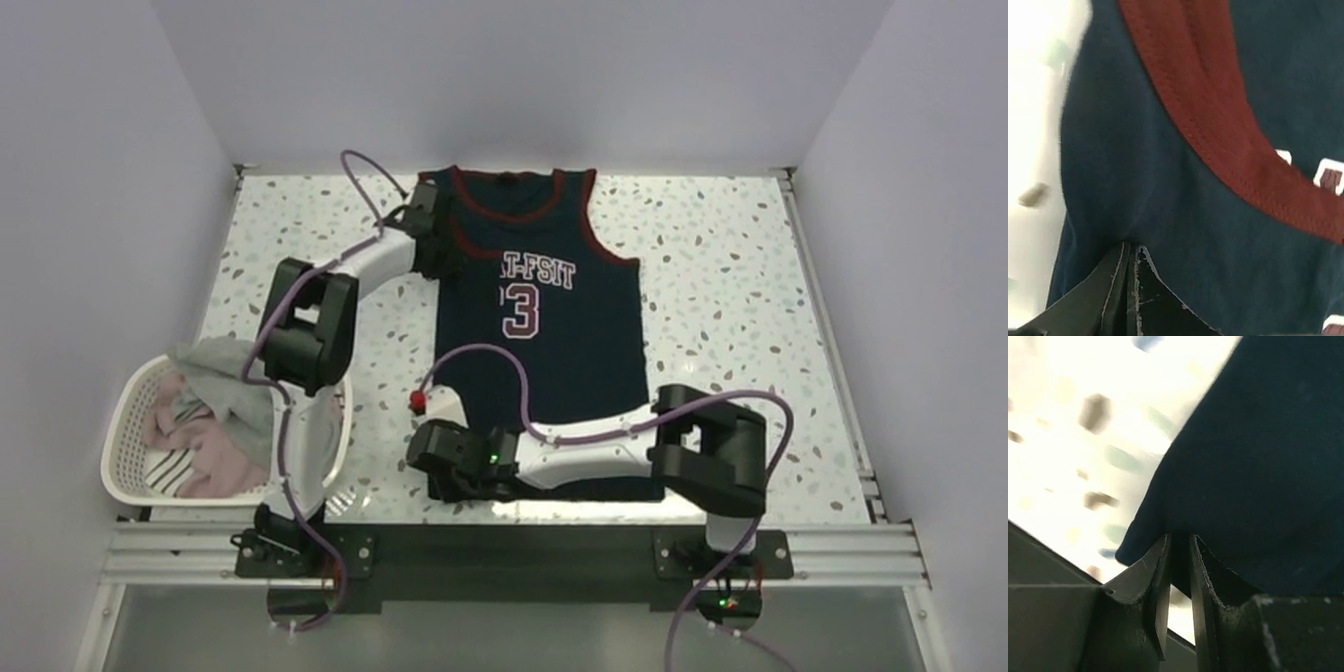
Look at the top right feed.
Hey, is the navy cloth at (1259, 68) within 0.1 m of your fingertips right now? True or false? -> True
